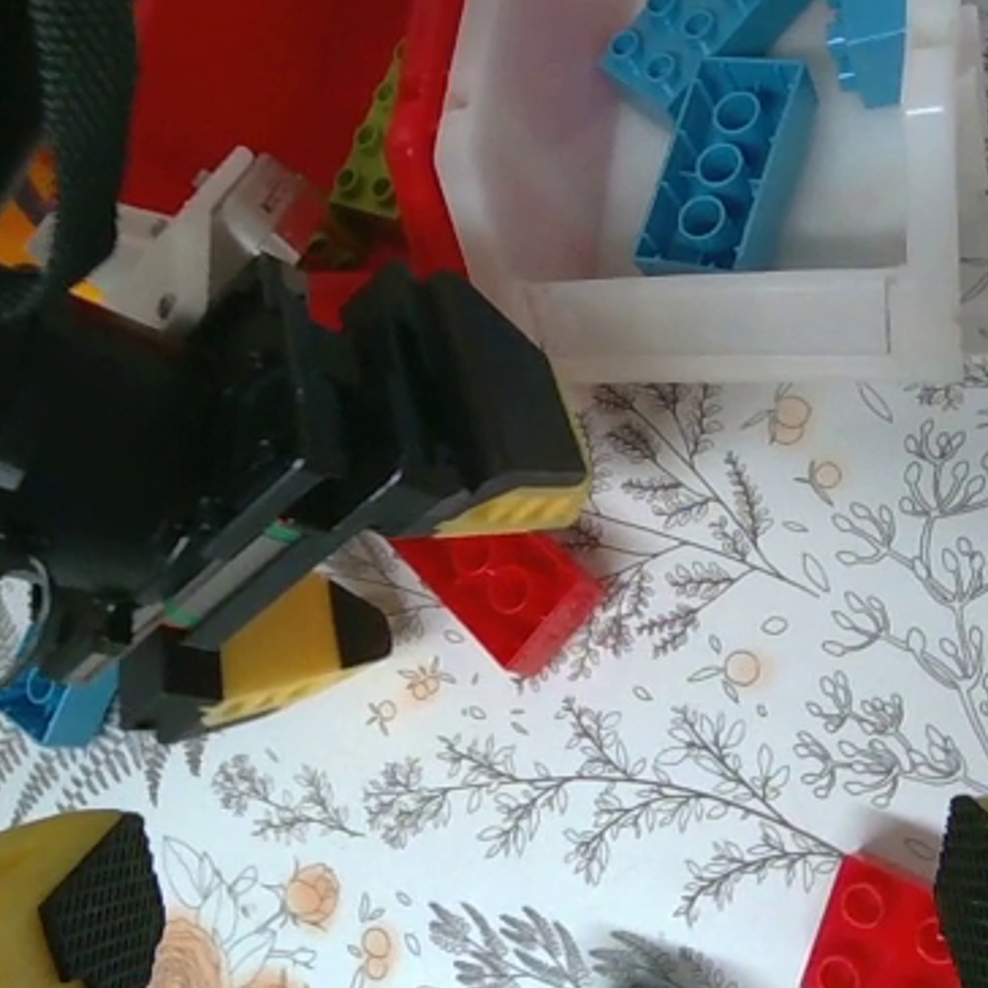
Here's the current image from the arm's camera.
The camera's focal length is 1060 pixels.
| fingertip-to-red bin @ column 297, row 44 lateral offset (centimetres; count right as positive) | -9 |
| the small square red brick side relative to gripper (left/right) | right |
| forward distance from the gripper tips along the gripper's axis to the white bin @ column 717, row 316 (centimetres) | 18 |
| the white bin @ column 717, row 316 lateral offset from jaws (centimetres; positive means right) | +4 |
